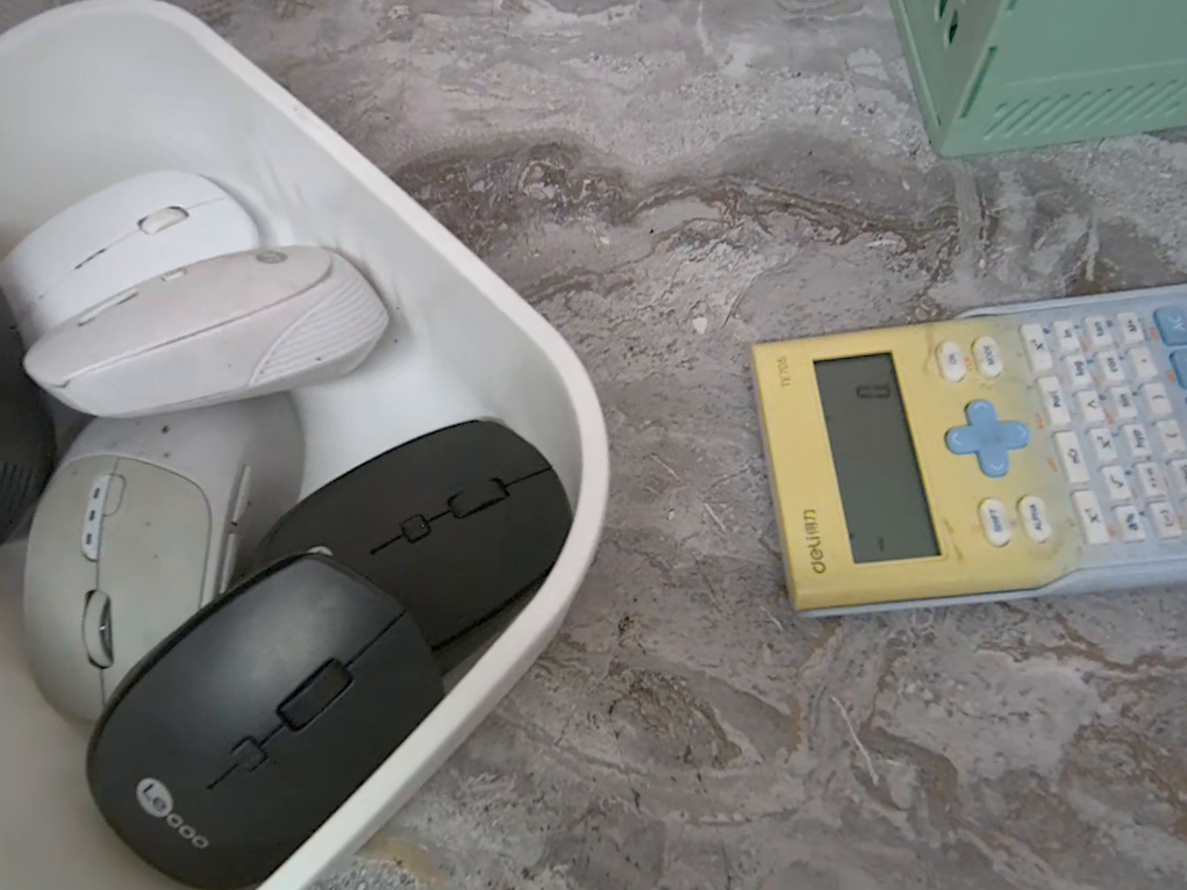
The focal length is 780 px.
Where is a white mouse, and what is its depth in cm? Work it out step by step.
Pixel: (252, 323)
Opposite edges: (31, 375), (376, 295)
Span in pixels = √((376 − 31)² + (375 − 295)²) = 354 px
Actual span ≈ 9.6 cm
Depth = focal length × actual span / span in pixels = 780 × 9.6 / 354 = 21.2 cm
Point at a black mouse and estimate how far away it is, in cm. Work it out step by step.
Pixel: (252, 720)
Opposite edges: (129, 843), (382, 591)
Span in pixels = √((382 − 129)² + (843 − 591)²) = 357 px
Actual span ≈ 7.8 cm
Depth = focal length × actual span / span in pixels = 780 × 7.8 / 357 = 17.0 cm
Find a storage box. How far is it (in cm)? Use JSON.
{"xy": [106, 91], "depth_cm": 24.7}
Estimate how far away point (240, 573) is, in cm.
21.0
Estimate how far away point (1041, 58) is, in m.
0.239
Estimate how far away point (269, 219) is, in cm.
25.3
